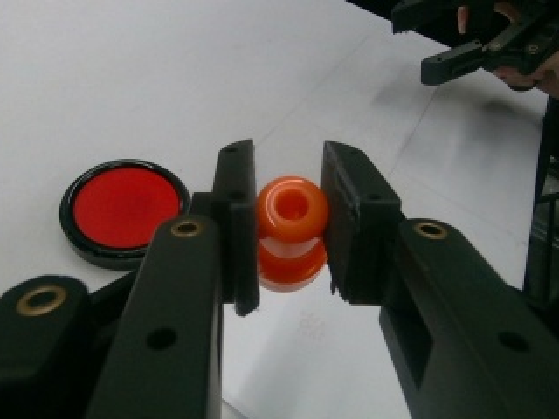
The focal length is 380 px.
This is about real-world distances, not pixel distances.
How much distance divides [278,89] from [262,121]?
47 mm

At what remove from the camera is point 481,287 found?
2.49 inches

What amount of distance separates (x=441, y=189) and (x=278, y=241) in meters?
0.23

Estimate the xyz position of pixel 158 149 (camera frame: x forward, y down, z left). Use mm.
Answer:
(249, -40, 81)

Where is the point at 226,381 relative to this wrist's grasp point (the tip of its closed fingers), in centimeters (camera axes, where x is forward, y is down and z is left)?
(6.5, 8.4, 2.4)

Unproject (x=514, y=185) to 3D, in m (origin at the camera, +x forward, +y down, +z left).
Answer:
(0.317, -0.019, -0.192)

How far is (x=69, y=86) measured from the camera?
10.43 inches

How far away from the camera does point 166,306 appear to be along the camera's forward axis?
2.24 inches

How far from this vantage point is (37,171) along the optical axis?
0.708 ft

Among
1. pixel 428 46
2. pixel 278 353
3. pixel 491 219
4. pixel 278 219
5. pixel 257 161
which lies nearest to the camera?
pixel 278 219

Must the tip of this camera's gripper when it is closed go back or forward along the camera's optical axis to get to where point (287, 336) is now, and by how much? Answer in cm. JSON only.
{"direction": "forward", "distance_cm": 8.5}

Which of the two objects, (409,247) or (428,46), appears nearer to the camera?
(409,247)

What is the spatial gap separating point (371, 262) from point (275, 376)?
4.58 inches

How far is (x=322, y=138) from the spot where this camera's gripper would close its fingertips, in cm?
19.8

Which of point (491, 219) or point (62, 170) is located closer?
point (62, 170)

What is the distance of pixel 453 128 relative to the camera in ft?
1.14

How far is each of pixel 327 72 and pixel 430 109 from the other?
4.01 inches

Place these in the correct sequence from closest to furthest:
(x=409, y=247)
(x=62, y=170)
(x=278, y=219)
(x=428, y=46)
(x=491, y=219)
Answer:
(x=409, y=247), (x=278, y=219), (x=62, y=170), (x=491, y=219), (x=428, y=46)

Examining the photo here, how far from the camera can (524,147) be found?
35.6 cm

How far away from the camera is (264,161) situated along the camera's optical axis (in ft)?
0.87

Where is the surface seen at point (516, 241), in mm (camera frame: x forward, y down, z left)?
(277, 23, -169)

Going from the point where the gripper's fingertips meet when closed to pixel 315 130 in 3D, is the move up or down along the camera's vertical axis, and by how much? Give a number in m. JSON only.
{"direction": "up", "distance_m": 0.058}

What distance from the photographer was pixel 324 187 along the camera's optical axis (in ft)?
0.36

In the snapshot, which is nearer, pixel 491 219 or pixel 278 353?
pixel 278 353

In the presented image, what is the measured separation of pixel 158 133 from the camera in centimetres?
25.8

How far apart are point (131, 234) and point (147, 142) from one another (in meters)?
0.08

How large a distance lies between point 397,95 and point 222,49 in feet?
0.55
